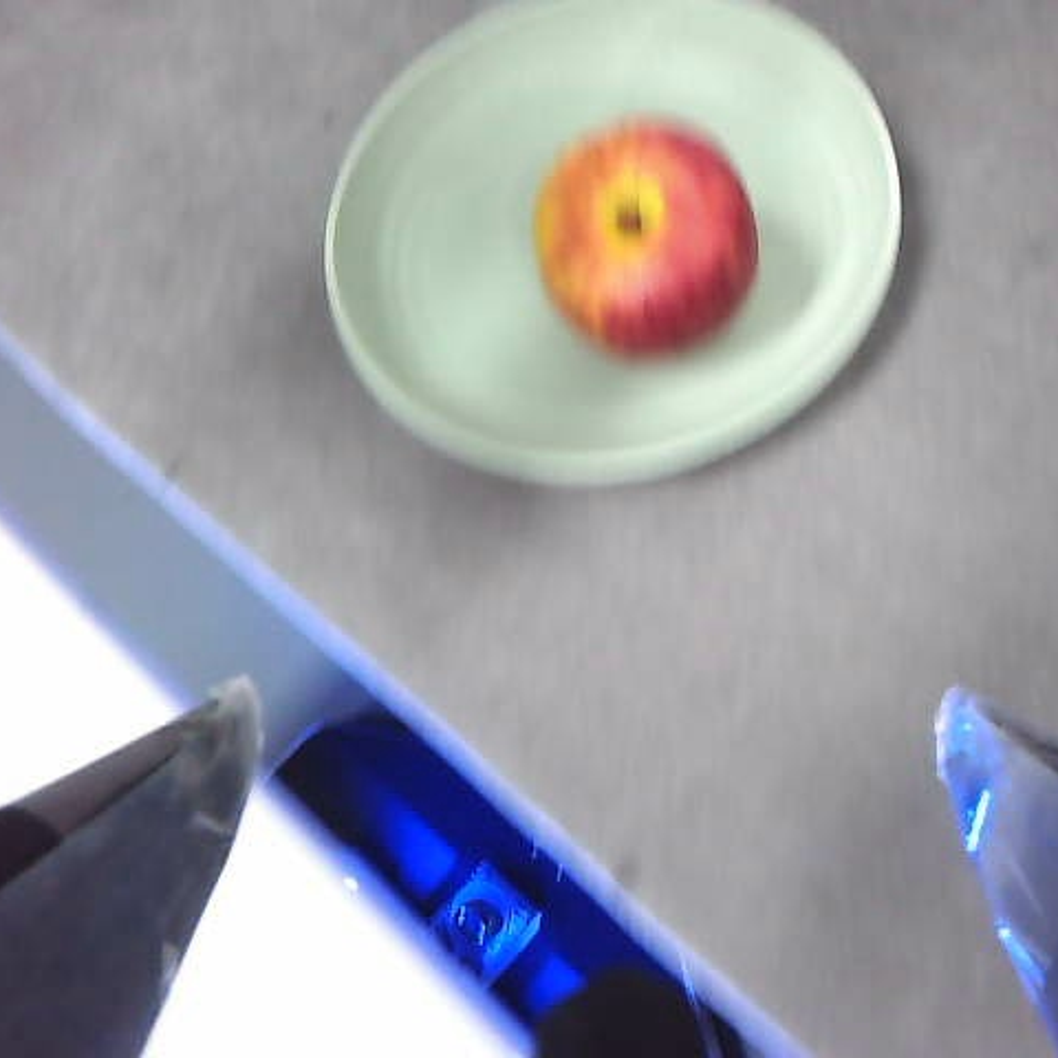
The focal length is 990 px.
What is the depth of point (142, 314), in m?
0.387
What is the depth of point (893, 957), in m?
0.281
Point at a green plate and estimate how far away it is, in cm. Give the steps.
Location: (459, 342)
Edge pixels: (327, 242), (895, 242)
Apparent size = 895 - 327 = 568 px
Actual size: about 19.5 cm
Distance = focal length * actual size / apparent size = 990 * 19.5 / 568 = 34.0 cm
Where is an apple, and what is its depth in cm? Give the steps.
Location: (644, 219)
Edge pixels: (593, 134), (696, 339)
Apparent size = sqrt((696 - 593)^2 + (339 - 134)^2) = 229 px
Actual size: about 6.8 cm
Distance = focal length * actual size / apparent size = 990 * 6.8 / 229 = 29.4 cm
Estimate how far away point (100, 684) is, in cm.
34.7
